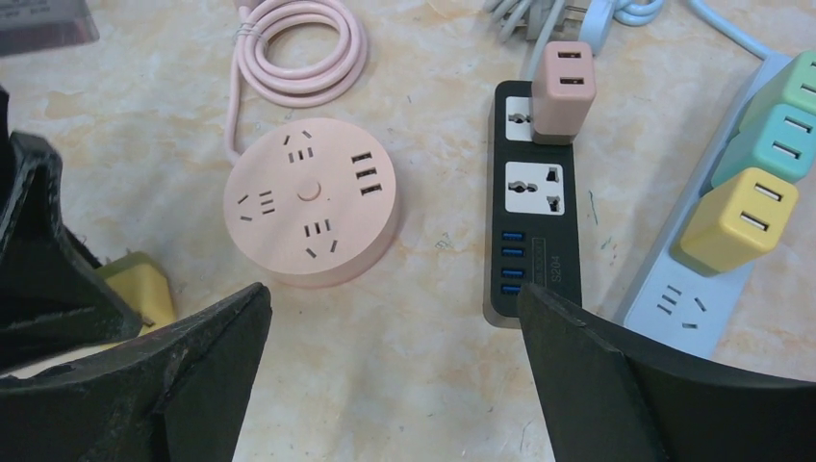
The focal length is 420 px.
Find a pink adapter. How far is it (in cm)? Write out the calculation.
Pixel: (563, 91)
Opposite edges: (563, 41), (563, 144)
Apparent span = 144 - 41 = 103 px
Actual span ≈ 5.7 cm
Distance from the camera = focal length * actual span / apparent span = 420 * 5.7 / 103 = 23.2 cm
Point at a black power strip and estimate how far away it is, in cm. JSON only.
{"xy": [539, 213], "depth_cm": 23.9}
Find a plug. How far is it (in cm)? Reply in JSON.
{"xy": [145, 290], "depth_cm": 23.7}
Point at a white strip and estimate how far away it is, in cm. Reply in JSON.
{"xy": [674, 299], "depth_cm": 22.0}
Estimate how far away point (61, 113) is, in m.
0.327
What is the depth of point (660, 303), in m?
0.219
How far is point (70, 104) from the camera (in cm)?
33.0
